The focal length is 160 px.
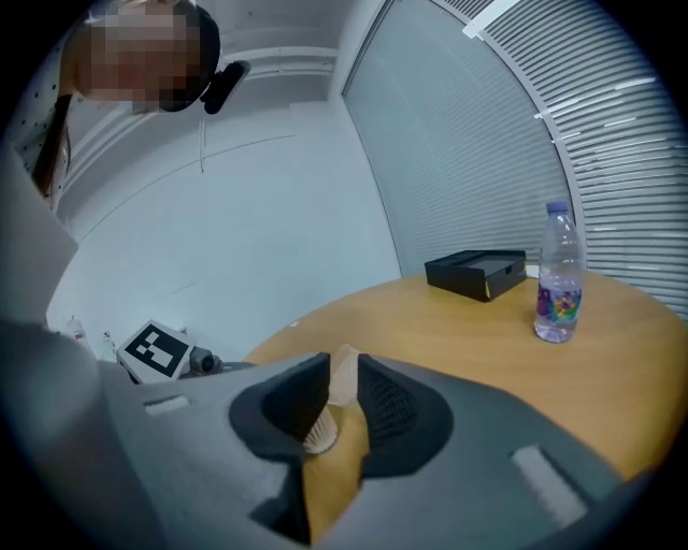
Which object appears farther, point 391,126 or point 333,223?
point 333,223

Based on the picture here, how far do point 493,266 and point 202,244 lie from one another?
68.47 inches

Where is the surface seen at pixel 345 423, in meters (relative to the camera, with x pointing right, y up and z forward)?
(0.000, -0.184, 0.155)

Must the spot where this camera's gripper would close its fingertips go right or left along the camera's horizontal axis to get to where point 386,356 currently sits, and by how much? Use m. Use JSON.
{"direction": "right", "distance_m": 0.080}

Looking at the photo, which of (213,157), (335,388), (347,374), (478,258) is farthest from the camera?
(213,157)

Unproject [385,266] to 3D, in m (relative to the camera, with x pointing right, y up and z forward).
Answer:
(0.347, 0.055, 1.374)

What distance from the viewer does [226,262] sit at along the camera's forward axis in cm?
113.2

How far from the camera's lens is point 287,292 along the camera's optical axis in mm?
1270

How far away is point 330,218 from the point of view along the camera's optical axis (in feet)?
4.375

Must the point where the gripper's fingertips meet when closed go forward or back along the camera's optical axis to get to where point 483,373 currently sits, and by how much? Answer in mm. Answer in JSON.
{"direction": "forward", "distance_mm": 49}

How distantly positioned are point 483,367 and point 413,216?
973mm

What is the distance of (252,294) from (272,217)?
0.650 metres

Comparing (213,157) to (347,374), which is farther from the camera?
(213,157)

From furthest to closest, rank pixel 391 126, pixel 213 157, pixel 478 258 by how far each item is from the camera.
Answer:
pixel 213 157 → pixel 391 126 → pixel 478 258

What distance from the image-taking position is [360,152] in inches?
46.14

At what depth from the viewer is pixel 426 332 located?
11.56 inches

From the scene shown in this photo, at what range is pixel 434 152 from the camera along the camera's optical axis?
0.642 m

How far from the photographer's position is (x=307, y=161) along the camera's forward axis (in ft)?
4.165

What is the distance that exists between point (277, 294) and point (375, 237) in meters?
0.953

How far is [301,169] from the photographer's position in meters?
1.260

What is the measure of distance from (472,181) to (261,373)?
2.893 ft

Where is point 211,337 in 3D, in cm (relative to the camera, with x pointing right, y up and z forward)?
(-114.9, -55.5, 109.9)

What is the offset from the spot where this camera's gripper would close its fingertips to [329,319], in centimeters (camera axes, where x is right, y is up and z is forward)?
(-4.4, -9.6, 40.0)

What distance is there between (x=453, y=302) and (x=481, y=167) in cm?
59.5

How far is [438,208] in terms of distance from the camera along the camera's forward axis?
77.0cm

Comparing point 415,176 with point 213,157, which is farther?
point 213,157

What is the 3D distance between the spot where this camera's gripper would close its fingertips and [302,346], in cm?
31.3
